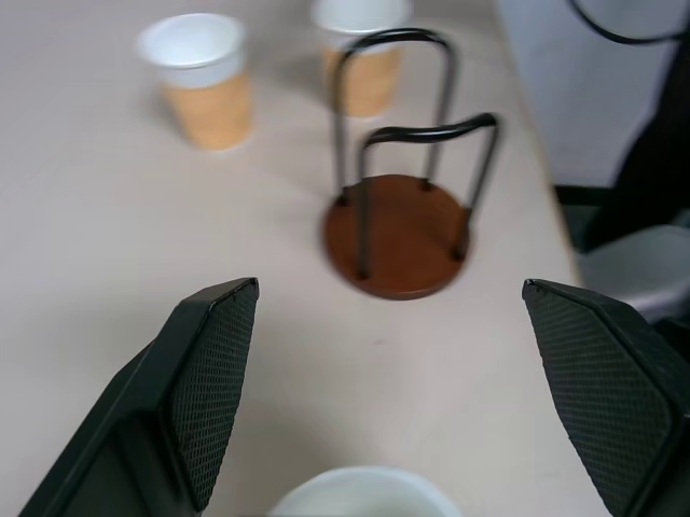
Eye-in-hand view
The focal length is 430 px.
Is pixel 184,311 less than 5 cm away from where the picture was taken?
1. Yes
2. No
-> 2
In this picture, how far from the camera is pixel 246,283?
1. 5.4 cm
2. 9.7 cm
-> 2
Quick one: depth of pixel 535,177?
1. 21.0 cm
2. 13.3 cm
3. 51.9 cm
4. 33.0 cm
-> 4
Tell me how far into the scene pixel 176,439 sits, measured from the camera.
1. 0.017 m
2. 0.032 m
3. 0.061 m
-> 3
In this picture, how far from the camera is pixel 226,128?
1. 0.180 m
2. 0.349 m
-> 2
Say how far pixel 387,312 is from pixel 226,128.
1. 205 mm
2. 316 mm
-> 1
